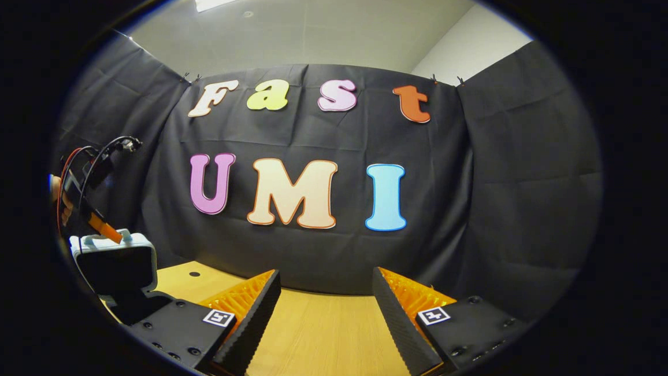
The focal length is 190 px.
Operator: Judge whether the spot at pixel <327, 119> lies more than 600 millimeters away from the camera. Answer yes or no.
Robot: Yes
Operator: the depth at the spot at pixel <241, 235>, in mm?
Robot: 689
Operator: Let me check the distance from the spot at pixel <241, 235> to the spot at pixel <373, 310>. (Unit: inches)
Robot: 25.2
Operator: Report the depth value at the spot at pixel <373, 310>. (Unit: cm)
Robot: 54.4
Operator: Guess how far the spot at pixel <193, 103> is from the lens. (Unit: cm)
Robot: 81.2
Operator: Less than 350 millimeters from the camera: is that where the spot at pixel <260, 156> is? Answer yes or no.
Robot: No
